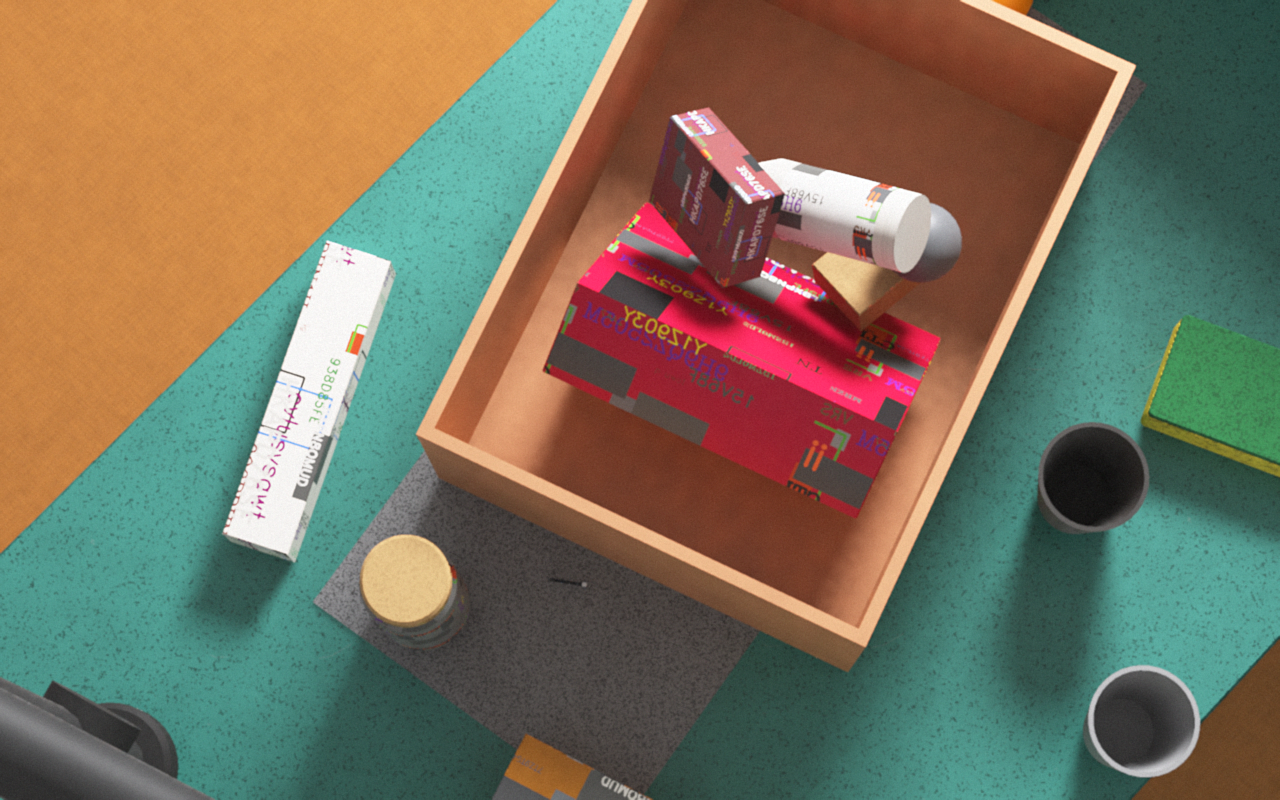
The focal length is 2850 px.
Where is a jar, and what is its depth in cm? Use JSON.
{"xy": [414, 592], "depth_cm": 174.2}
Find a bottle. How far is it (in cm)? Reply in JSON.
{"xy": [850, 216], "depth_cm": 173.3}
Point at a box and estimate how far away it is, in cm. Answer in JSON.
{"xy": [741, 363], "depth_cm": 173.4}
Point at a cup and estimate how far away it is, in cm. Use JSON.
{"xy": [1142, 722], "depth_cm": 186.2}
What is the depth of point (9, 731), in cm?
140.3
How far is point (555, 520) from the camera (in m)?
1.822
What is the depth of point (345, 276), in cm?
188.6
